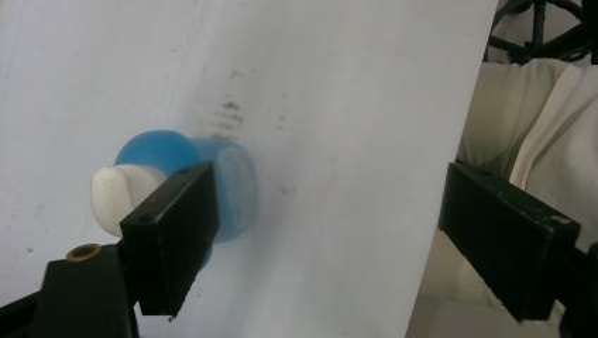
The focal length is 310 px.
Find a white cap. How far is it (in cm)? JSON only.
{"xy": [123, 183], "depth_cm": 12.3}
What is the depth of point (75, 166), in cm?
32.1
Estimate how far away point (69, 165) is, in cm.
32.1
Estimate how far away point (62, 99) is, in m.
0.319
